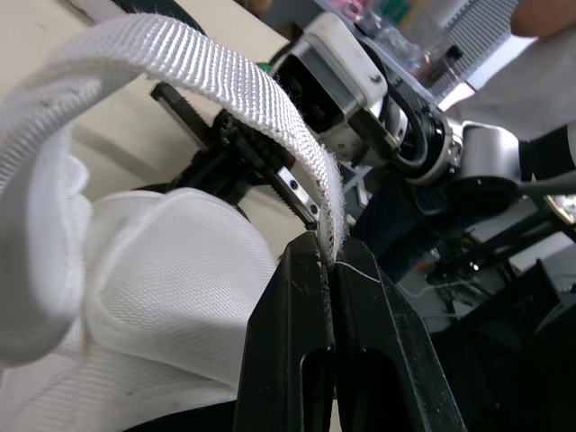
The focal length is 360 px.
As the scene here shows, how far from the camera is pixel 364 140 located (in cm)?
18.1

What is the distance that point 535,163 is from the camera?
30.6cm

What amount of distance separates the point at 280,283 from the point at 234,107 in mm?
34

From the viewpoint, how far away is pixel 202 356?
104 millimetres

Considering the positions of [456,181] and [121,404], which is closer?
[121,404]

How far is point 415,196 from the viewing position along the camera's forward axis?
1.145ft

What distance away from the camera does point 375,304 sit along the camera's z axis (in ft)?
0.212

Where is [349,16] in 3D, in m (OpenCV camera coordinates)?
(0.240, -0.781, 1.366)

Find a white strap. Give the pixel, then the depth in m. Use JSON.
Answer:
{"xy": [225, 81], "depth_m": 0.065}

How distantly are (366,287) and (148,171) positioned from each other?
19.3 centimetres

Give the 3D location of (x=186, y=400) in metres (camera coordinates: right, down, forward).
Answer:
(-0.027, 0.050, 0.095)

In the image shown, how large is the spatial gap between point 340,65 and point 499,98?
2.901 feet

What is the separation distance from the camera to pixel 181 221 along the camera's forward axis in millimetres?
138

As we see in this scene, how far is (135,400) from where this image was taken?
94 millimetres

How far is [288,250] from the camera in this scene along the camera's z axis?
0.250ft

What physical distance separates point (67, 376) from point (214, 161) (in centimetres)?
13.1

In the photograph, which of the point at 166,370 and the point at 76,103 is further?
the point at 166,370

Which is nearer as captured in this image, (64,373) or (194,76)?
(194,76)
